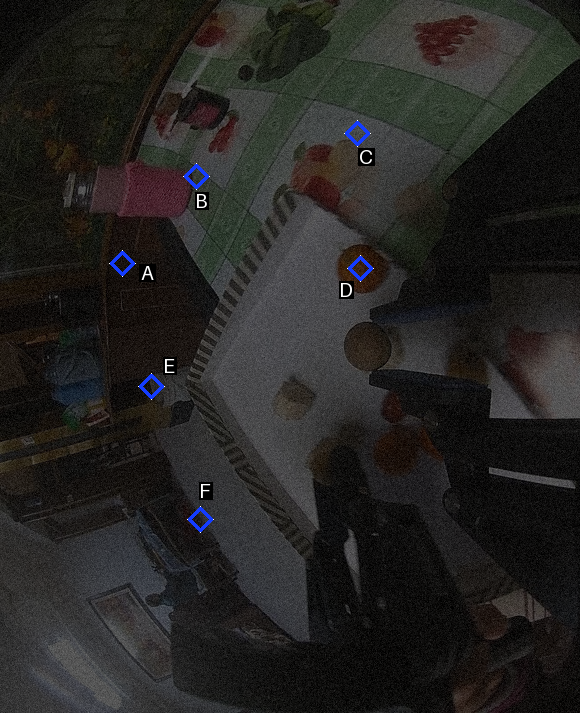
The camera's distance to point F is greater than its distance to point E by 105.7 centimeters.
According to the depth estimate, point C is 16.1 centimeters from the camera.
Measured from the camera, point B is 31.0 centimeters away.
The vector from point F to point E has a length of 216.9 centimeters.
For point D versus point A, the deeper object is point A.
